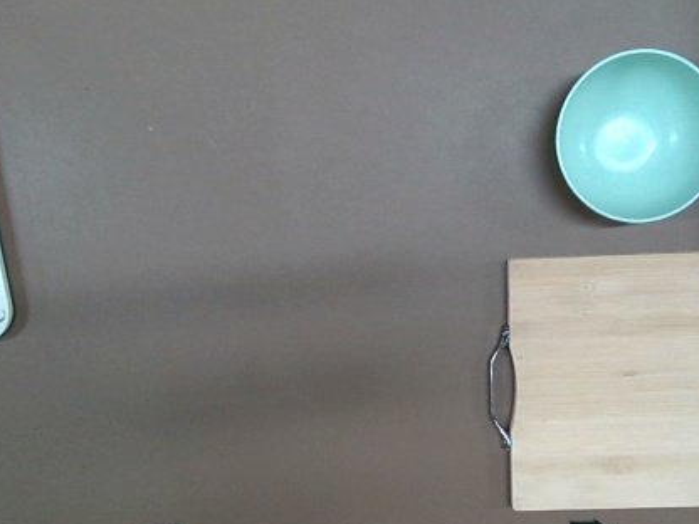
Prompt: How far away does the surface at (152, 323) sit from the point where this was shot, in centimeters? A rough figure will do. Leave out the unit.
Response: 62

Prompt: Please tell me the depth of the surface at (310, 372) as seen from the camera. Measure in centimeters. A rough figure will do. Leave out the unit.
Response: 60

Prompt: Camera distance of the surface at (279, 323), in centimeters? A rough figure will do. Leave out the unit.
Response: 60

